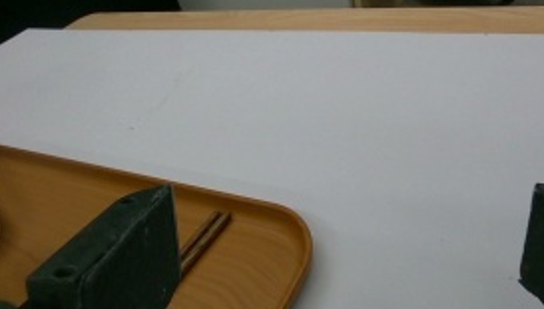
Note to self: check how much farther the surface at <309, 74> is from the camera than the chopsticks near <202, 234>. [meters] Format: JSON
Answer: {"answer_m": 0.113}
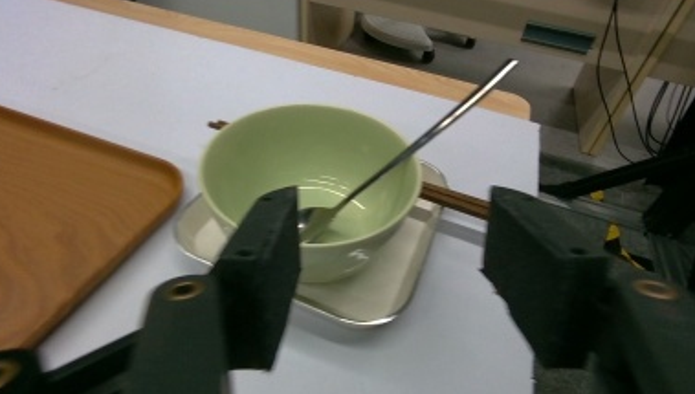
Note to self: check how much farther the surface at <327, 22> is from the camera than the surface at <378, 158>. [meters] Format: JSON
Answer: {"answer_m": 1.428}
